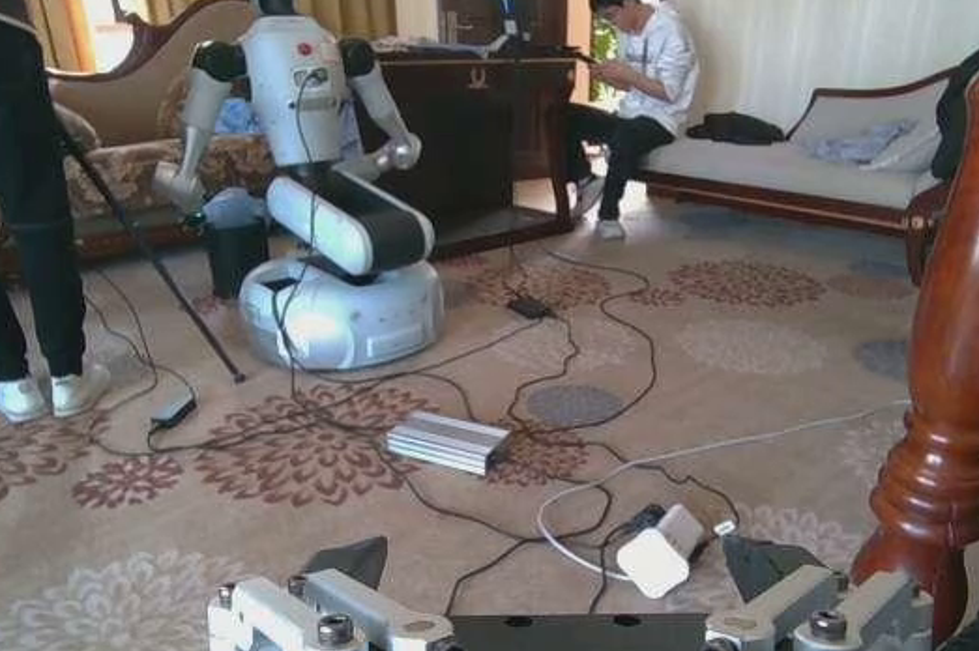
Q1. How wide does the white plug block near (654, 558) measure? Answer in cm.
A1. The real width of the white plug block near (654, 558) is roughly 10cm.

Q2. Depth of the white plug block near (654, 558) from the viewer? Answer in cm.
A2. In this image, the depth of the white plug block near (654, 558) is roughly 122cm.

